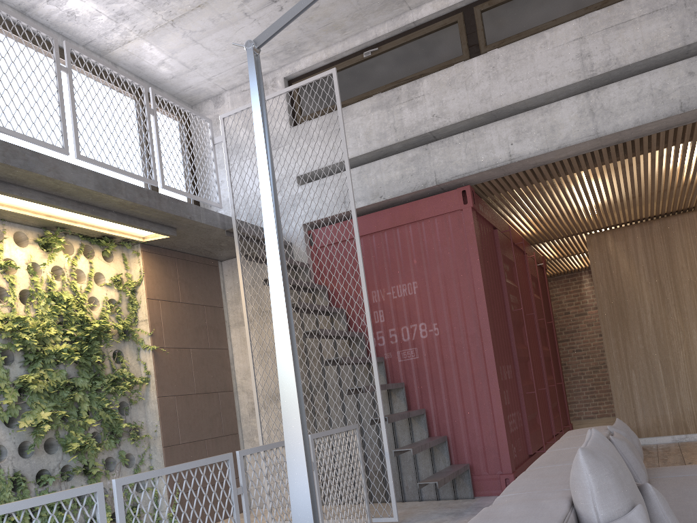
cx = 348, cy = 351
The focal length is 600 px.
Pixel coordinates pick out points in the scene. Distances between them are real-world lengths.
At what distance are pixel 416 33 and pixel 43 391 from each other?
5.05 m

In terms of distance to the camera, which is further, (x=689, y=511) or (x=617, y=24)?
(x=617, y=24)

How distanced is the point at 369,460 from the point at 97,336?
2.99m

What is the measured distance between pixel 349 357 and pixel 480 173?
2.28m

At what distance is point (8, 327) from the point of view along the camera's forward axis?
4728 mm

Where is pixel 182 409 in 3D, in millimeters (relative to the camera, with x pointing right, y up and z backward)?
(-1742, -608, -6249)

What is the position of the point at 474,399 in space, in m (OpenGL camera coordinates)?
(1.26, -0.48, -5.98)

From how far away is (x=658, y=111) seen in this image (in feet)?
16.9

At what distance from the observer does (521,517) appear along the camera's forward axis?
1.90m

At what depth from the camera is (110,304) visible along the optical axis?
5842mm

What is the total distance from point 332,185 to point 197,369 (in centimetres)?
251

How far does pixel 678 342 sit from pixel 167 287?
6968 millimetres

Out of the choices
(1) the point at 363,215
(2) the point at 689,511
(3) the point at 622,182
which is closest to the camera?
(2) the point at 689,511

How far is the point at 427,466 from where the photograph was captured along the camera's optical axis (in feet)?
19.9

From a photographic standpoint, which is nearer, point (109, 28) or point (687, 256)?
point (109, 28)

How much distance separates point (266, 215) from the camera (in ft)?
7.75

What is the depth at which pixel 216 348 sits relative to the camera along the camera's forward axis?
6894 millimetres

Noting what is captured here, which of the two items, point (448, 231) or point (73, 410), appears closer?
point (73, 410)

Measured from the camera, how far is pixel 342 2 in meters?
5.92

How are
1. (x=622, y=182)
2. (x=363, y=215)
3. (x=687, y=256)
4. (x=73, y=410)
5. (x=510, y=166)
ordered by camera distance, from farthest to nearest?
(x=687, y=256), (x=622, y=182), (x=363, y=215), (x=510, y=166), (x=73, y=410)

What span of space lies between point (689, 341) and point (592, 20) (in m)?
4.91

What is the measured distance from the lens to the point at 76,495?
268 centimetres

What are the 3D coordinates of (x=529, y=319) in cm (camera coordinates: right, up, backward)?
(247, 43, -816)
